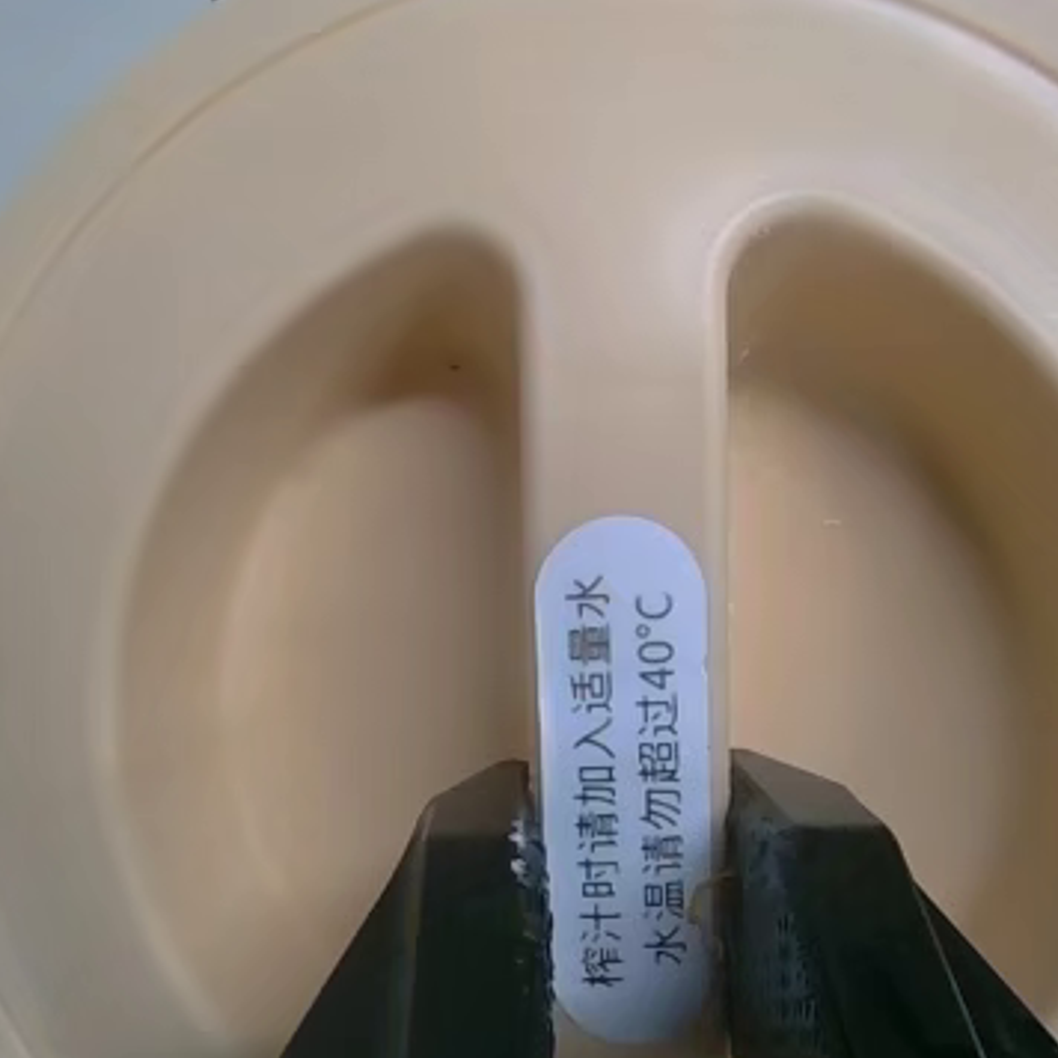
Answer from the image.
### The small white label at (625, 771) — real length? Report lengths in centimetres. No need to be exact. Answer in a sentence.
The object referred to as the small white label at (625, 771) is roughly 4 centimetres long.

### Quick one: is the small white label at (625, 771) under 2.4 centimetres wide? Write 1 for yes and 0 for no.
1

